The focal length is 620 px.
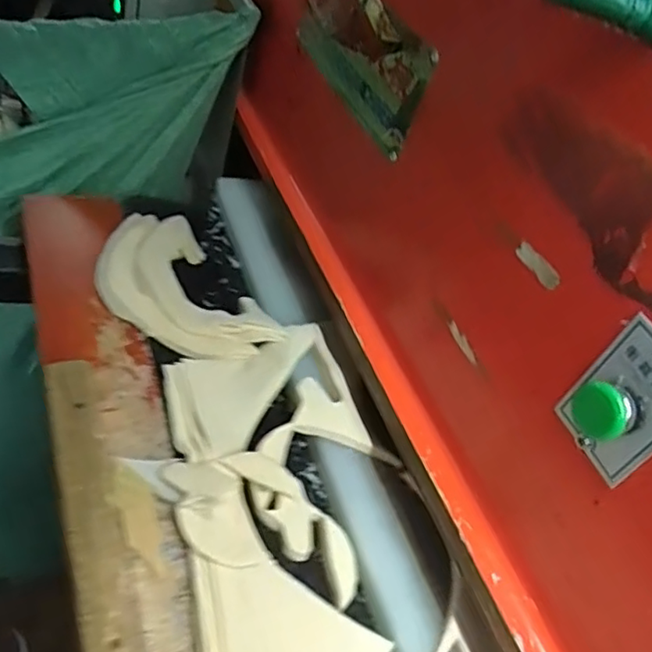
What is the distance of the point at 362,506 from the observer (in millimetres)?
578

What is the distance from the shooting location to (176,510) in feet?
1.658

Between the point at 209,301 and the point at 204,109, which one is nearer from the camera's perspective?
the point at 209,301

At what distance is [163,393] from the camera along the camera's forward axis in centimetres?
60.1

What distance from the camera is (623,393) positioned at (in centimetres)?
36.6

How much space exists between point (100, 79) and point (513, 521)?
71.8 centimetres

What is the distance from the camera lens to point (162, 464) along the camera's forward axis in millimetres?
540

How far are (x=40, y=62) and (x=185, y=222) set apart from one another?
285 millimetres

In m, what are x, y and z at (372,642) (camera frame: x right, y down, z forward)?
(0.036, 0.254, 0.500)

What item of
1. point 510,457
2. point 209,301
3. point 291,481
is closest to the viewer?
point 291,481

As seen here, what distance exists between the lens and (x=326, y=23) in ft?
2.278

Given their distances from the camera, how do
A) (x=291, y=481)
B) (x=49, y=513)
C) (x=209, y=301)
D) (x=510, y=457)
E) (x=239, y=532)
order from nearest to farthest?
(x=239, y=532)
(x=291, y=481)
(x=510, y=457)
(x=209, y=301)
(x=49, y=513)

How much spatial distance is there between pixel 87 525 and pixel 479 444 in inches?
15.78

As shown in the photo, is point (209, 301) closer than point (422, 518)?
No

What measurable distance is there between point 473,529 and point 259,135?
58.7 centimetres

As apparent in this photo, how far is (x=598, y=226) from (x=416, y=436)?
9.14 inches

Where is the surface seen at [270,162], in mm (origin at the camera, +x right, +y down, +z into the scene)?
(-79, -231, 867)

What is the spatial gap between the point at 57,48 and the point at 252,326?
46.3cm

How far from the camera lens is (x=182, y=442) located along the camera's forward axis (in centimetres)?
56.3

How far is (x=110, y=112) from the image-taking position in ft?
2.588

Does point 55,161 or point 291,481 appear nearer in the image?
point 291,481

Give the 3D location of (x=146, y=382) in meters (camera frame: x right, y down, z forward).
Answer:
(-0.179, 0.056, 0.608)

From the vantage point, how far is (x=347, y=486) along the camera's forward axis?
59.2cm
